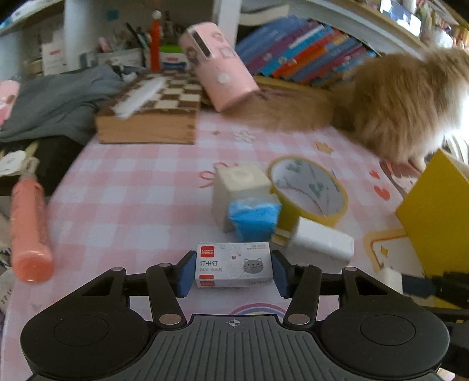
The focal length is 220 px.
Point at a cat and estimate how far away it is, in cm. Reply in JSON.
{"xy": [253, 266], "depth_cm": 13.4}
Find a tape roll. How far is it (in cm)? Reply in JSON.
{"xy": [308, 192], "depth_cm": 24.5}
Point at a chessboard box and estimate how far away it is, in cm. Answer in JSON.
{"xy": [166, 118], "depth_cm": 25.8}
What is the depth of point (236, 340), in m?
0.05
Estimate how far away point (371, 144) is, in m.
0.37
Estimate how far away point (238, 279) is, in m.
0.13
